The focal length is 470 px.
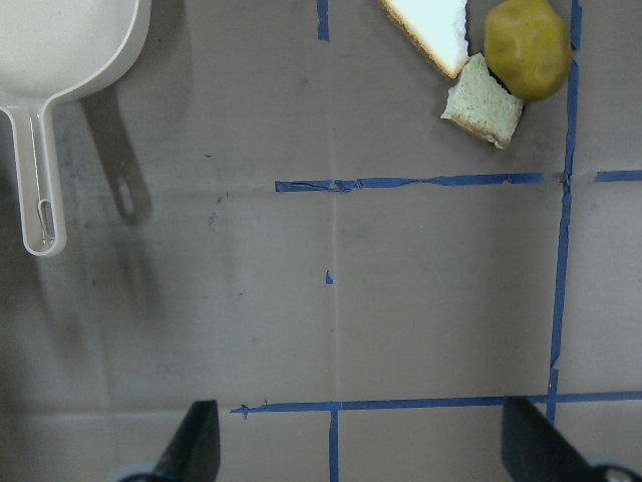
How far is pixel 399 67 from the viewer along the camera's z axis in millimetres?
443

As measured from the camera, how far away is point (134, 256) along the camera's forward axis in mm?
476

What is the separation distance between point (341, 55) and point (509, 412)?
1.241 feet

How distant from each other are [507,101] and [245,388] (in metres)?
0.390

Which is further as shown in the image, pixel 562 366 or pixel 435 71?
pixel 562 366

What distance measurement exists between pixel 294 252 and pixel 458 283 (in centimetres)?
17.3

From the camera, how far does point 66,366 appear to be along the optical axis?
19.62 inches

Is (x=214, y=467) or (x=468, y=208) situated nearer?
(x=214, y=467)

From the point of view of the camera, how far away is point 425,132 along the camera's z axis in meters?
0.454

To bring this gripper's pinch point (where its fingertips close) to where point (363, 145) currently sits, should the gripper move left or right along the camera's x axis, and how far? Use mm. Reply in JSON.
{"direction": "right", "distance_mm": 28}

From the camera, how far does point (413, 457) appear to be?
0.519m

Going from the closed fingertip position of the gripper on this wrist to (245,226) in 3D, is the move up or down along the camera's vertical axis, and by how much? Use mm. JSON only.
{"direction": "up", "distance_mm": 72}

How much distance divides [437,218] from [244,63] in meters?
0.241

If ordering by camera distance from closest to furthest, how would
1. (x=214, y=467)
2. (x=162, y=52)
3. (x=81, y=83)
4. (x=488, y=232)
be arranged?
(x=214, y=467)
(x=81, y=83)
(x=162, y=52)
(x=488, y=232)

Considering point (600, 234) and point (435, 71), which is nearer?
point (435, 71)

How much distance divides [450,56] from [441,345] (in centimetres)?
28.8

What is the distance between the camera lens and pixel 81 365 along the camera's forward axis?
0.498m

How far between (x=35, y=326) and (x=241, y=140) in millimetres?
294

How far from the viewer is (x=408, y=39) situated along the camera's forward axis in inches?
17.28

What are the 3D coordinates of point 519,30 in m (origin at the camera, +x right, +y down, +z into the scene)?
(0.164, -0.176, 0.390)

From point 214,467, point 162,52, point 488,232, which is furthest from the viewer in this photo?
point 488,232

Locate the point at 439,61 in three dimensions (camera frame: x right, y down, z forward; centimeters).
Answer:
(10.7, -16.5, 42.9)

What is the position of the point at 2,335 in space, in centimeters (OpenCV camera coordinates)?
(-34.0, 10.1, 49.2)

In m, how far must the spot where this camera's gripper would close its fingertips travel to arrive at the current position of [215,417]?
0.048

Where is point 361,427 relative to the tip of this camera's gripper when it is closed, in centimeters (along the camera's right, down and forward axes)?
(3.0, 14.7, 35.2)

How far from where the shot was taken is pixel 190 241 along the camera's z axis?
0.473 meters

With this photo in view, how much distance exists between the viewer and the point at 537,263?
47.9 cm
